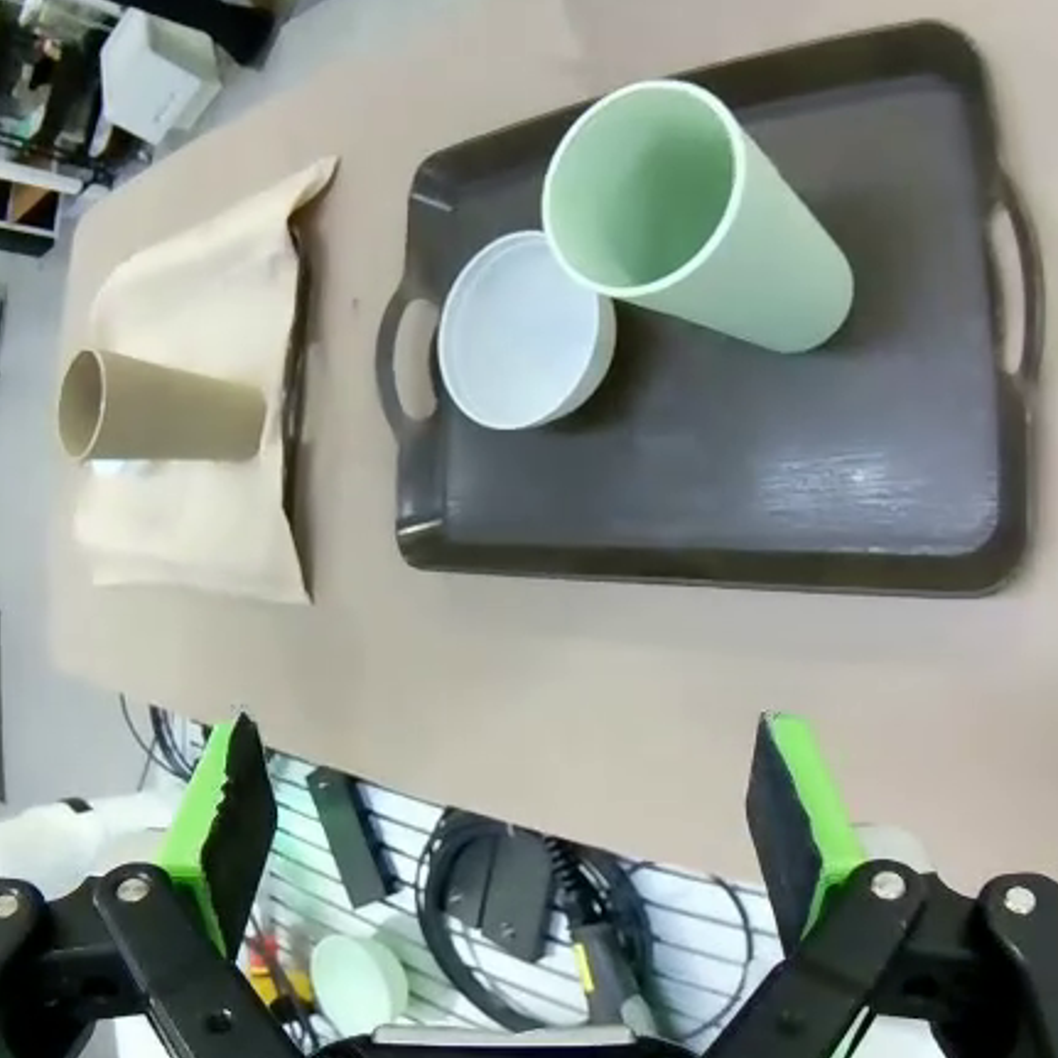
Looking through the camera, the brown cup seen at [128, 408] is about 0.61 m away.
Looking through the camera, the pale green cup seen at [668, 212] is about 0.39 m away.
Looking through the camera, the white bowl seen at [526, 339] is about 0.53 m away.
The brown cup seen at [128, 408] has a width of 0.07 m.
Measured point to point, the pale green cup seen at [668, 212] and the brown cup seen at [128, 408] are 0.42 m apart.
